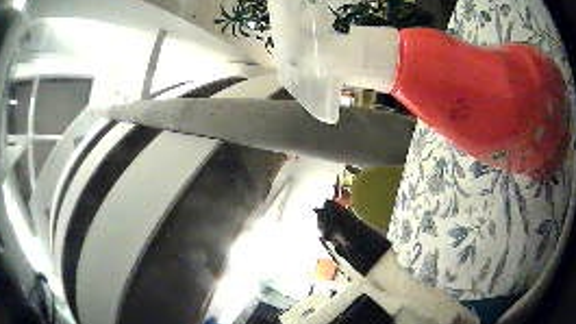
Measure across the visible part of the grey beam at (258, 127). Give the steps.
True size ≈ 53.5 cm
Edge pixels: (257, 147), (261, 100)
Size in the image = sqrt((261 - 257)^2 + (147 - 100)^2) = 47 px
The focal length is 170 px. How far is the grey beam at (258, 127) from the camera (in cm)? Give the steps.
Depth = focal length * true size / size in the image = 170 * 53.5 / 47 = 193.5 cm
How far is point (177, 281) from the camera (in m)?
1.50
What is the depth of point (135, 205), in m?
1.46
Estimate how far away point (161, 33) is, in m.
2.74
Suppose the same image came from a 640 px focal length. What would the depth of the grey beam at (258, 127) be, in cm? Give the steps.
Depth = focal length * true size / size in the image = 640 * 53.5 / 47 = 728.5 cm
